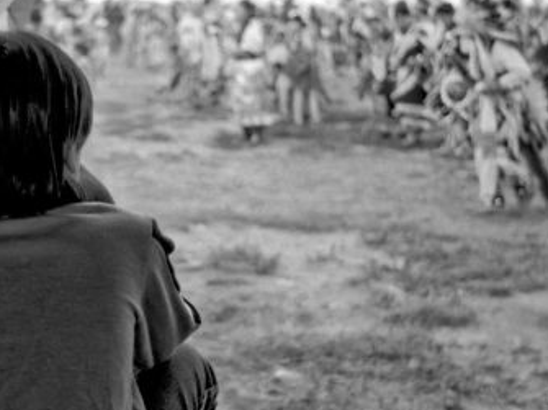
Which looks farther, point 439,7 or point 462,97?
point 439,7

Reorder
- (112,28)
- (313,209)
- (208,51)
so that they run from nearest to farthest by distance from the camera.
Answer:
(313,209)
(208,51)
(112,28)

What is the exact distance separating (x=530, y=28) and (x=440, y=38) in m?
4.14

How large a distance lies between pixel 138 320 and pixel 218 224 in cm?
817

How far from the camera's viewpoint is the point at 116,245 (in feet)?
4.01

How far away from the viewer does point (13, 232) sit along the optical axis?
122 centimetres

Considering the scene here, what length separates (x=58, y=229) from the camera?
1.22m

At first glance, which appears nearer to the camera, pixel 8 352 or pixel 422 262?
pixel 8 352

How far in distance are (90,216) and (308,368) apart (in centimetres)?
506

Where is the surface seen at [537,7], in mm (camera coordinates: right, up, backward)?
(4016, 3033, -19388)

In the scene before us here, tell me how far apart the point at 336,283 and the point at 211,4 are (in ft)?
35.8

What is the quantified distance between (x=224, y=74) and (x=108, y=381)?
561 inches

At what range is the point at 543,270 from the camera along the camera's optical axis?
802 centimetres

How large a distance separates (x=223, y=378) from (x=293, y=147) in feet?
22.9

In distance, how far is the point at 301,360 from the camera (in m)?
6.28

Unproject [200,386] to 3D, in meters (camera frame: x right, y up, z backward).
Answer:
(-0.09, -0.21, -1.47)

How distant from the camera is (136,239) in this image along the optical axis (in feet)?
4.05

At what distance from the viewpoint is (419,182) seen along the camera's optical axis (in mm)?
11030

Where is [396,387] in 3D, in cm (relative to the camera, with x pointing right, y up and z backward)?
(57, -85, -590)

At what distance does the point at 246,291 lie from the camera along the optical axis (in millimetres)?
7548

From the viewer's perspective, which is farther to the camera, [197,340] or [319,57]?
[319,57]

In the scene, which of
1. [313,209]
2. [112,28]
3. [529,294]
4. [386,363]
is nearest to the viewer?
[386,363]

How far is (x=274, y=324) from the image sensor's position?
22.6 feet
